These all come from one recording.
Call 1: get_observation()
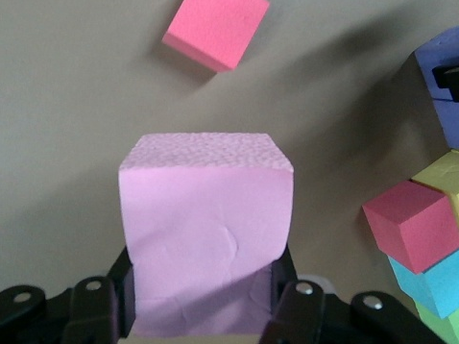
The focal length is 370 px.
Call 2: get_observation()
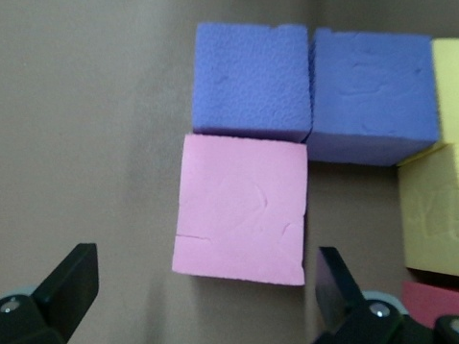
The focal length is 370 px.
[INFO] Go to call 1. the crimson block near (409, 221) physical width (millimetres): 88
